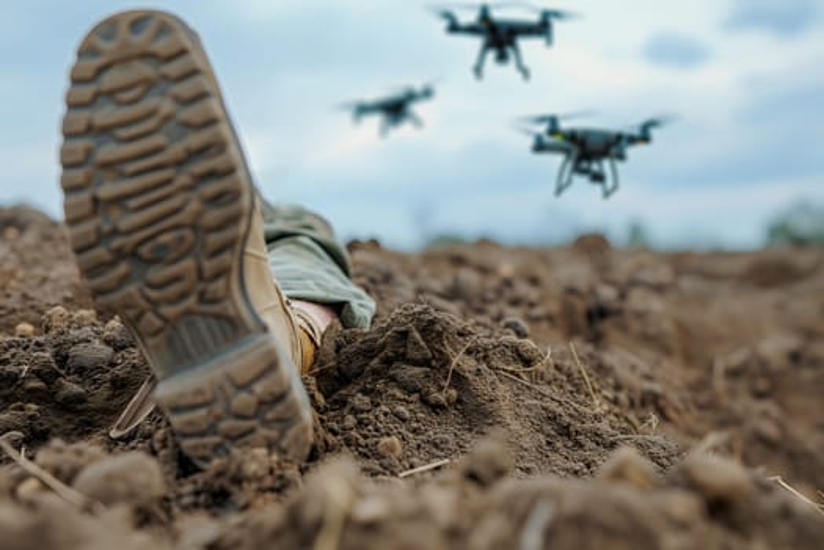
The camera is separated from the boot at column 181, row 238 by 84cm.
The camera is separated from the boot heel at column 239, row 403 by 85cm.
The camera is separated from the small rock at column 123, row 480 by 78cm.
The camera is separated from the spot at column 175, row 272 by 85cm.
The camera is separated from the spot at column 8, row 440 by 95cm.
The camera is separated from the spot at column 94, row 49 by 85cm.
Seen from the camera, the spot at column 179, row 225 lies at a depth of 84cm.
